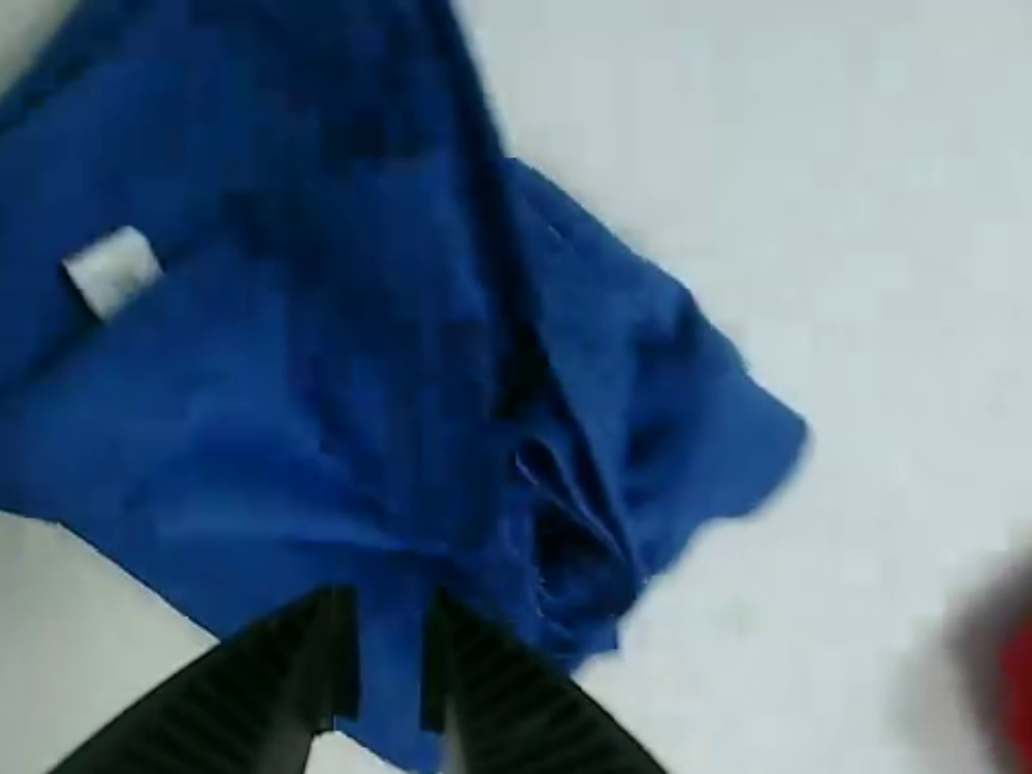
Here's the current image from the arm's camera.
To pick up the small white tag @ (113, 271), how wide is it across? A grasp on the small white tag @ (113, 271) requires a jaw opening of about 18 mm.
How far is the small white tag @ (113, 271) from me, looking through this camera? The small white tag @ (113, 271) appears at a camera distance of 200 mm.
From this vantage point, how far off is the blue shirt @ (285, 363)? The estimated depth of the blue shirt @ (285, 363) from the camera is 203 mm.
